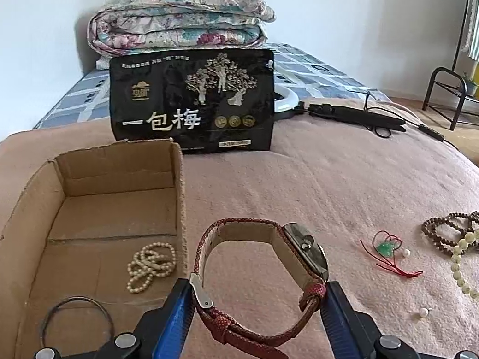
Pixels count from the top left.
Prompt: What's the minimum gripper opening that fits around the red-strapped watch?
Response: About 5.5 cm, judging by the image.

Prompt: What depth does the camera see the red-strapped watch at?
Response: Roughly 12.1 cm.

Prompt: Next, the distance between the cardboard box at column 91, row 207 and the red-strapped watch at column 293, row 244.
Response: My estimate is 27.6 cm.

